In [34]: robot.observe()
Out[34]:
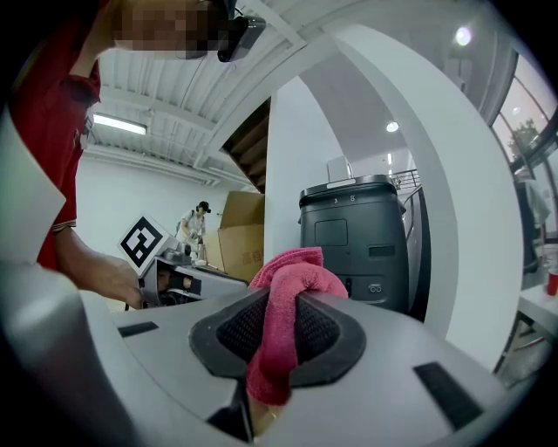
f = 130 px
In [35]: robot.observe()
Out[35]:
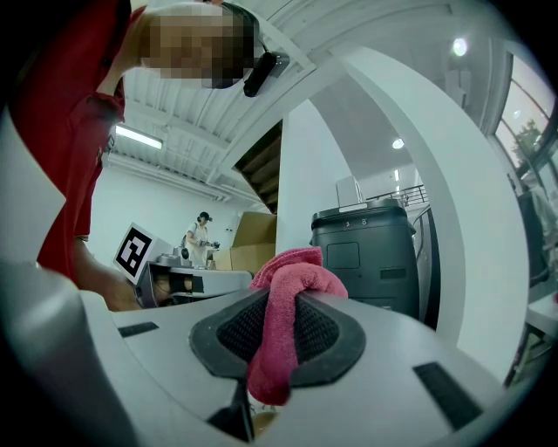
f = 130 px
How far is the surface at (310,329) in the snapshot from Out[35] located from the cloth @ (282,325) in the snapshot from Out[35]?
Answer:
2.8 cm
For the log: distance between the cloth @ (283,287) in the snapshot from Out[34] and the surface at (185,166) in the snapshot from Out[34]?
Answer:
373.9 cm
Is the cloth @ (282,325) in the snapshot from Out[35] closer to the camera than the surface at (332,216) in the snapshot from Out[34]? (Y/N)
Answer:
Y
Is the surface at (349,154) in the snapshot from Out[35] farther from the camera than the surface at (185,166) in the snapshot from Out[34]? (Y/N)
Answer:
Y
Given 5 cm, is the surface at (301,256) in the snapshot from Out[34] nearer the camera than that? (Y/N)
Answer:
N
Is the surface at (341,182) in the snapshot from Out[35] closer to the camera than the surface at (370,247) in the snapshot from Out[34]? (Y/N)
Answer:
N
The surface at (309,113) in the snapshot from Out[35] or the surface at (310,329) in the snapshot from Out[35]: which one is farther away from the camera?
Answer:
The surface at (309,113) in the snapshot from Out[35]
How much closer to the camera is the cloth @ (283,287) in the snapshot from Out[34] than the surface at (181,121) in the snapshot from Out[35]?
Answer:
135.2 cm
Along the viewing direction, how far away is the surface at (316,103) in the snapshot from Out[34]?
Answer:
207.7 cm
